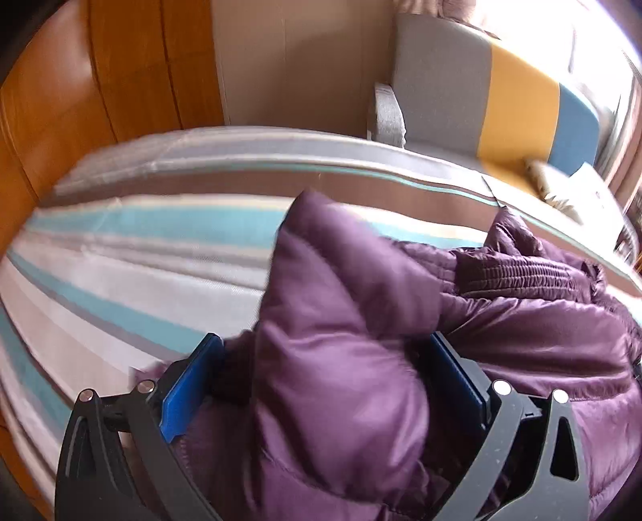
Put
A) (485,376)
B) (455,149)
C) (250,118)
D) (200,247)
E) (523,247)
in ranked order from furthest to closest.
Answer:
(250,118)
(455,149)
(200,247)
(523,247)
(485,376)

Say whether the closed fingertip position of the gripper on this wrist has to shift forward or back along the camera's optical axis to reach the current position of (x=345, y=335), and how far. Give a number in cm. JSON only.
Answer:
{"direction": "back", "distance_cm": 3.5}

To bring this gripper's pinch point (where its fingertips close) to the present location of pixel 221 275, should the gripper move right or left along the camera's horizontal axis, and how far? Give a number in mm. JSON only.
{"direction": "left", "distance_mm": 64}

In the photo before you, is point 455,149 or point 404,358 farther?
point 455,149

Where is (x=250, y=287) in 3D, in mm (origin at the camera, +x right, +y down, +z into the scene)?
(-42, 13, 151)

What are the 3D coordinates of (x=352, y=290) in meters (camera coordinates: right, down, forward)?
(0.014, 0.010, 0.104)

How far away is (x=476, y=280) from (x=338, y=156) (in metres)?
0.18

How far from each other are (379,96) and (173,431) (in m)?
0.69

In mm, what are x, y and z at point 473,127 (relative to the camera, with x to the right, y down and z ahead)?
(538, -487, 643)

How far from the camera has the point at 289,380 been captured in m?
0.08

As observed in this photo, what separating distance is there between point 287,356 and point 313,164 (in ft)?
0.63

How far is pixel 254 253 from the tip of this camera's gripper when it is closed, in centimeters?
7.1

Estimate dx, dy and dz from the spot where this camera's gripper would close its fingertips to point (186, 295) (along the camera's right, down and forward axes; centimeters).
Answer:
(-8.6, -1.6, 1.5)

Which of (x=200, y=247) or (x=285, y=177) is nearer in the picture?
(x=200, y=247)

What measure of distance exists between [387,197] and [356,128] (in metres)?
1.06

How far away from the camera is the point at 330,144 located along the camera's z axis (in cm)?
25.2

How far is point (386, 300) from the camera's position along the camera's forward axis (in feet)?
0.34

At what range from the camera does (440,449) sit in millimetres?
70

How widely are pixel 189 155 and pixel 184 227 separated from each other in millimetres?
134

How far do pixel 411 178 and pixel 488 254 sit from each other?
0.13 metres

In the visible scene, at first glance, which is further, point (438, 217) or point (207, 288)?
point (438, 217)

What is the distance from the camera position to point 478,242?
0.17 m

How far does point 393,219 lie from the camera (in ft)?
0.60

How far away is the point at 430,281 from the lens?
10.7 cm

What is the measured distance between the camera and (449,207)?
0.20 m

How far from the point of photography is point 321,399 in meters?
0.07

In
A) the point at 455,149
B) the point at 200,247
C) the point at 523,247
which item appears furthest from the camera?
the point at 455,149
